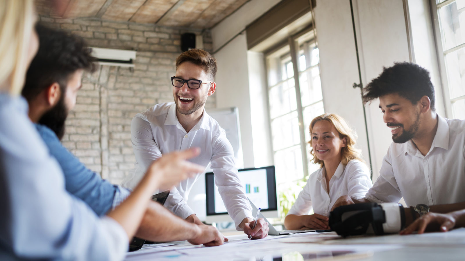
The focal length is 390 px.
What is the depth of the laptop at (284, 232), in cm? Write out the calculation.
Endpoints: (248, 199), (316, 230)
True span ≈ 39.3 cm
Apparent span = sqrt((316 - 248)^2 + (230 - 199)^2) = 75 px
Depth = focal length * true span / apparent span = 390 * 39.3 / 75 = 204.4 cm
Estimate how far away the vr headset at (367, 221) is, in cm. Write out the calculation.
Endpoints: (329, 221), (405, 217)
True span ≈ 26.6 cm
Apparent span = sqrt((405 - 329)^2 + (221 - 217)^2) = 76 px
Depth = focal length * true span / apparent span = 390 * 26.6 / 76 = 136.5 cm
